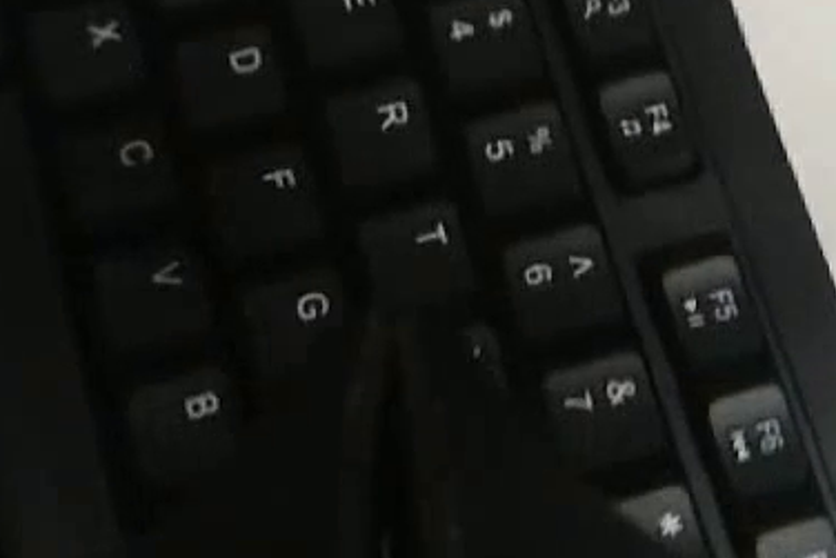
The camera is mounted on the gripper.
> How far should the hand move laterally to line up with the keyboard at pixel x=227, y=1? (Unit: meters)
Around 0.023 meters to the left.
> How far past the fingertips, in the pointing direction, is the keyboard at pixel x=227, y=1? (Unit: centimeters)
5.8 centimeters or so.
